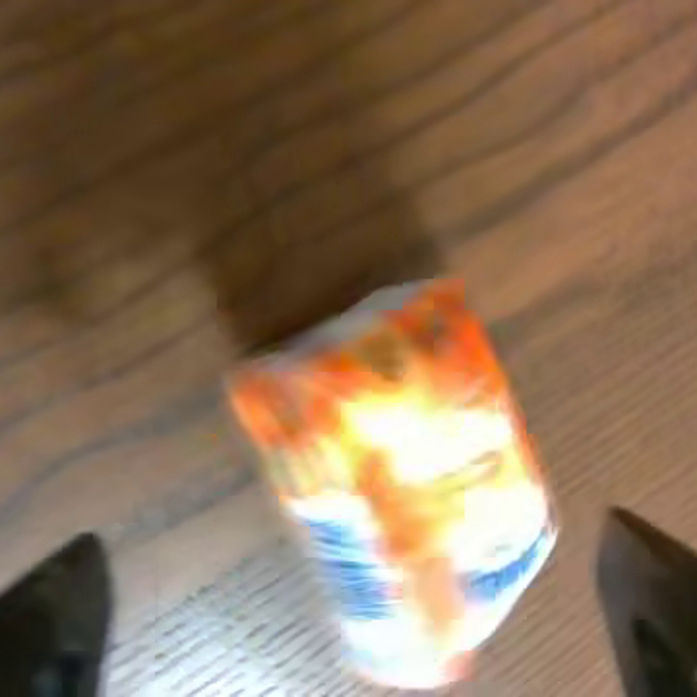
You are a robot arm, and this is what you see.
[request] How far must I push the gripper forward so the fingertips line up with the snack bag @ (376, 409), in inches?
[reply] Close to 1.4in.
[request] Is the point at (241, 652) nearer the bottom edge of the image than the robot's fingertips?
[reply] Yes.
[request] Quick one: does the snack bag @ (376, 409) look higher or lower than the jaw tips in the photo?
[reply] The snack bag @ (376, 409) is higher in the photo.
